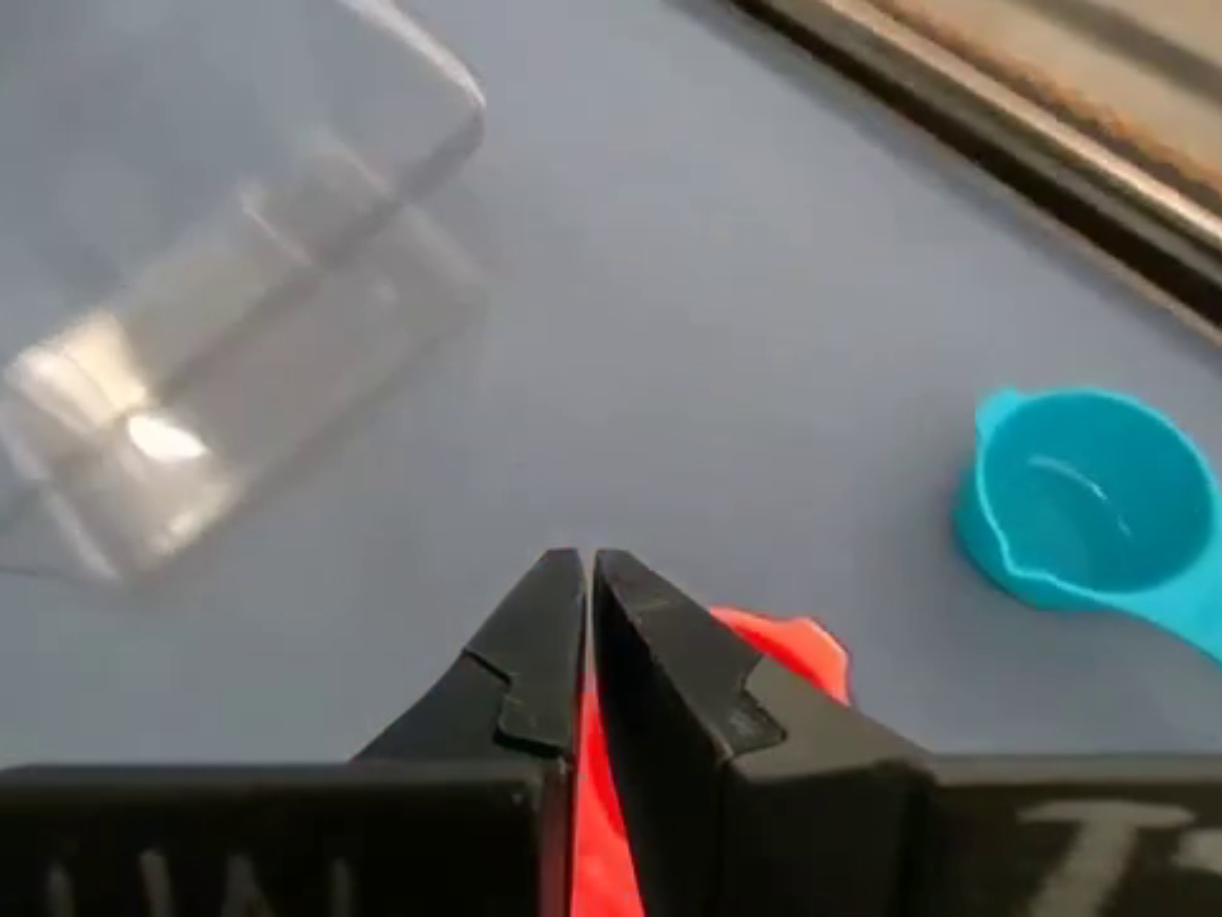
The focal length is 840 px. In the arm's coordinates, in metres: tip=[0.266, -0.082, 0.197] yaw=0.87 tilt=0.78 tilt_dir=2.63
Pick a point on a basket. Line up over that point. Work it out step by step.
Basket: pixel (148, 332)
Going straight down, the gripper lands at: (654, 729)
Error right in the picture: about -0.223 m
Error up in the picture: about 0.177 m
Picture right, in the arm's axes = (cos(yaw), sin(yaw)) = (cos(0.87), sin(0.87)) = (0.645, 0.764)
Picture up, in the arm's axes = (-sin(yaw), cos(yaw)) = (-0.764, 0.645)
Move = error right * picture right + error up * picture up = -0.223 * (0.645, 0.764) + 0.177 * (-0.764, 0.645) = (-0.279, -0.056) m
Goal = tip + move = (0.266, -0.082) + (-0.279, -0.056) = (-0.013, -0.138) m
Distance to move = sqrt((-0.279)^2 + (-0.056)^2) = 0.285 m
Lined up to begin with (within 0.02 m)? 0.285 >= 0.02, so no
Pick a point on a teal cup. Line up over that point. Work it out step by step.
Teal cup: pixel (1113, 520)
Going straight down, the gripper lands at: (654, 729)
Error right in the picture: about 0.162 m
Error up in the picture: about 0.066 m
Picture right, in the arm's axes = (cos(yaw), sin(yaw)) = (cos(0.87), sin(0.87)) = (0.645, 0.764)
Picture up, in the arm's axes = (-sin(yaw), cos(yaw)) = (-0.764, 0.645)
Move = error right * picture right + error up * picture up = 0.162 * (0.645, 0.764) + 0.066 * (-0.764, 0.645) = (0.054, 0.166) m
Goal = tip + move = (0.266, -0.082) + (0.054, 0.166) = (0.320, 0.084) m
Distance to move = sqrt(0.054^2 + 0.166^2) = 0.175 m
Lined up to begin with (within 0.02 m)? 0.175 >= 0.02, so no
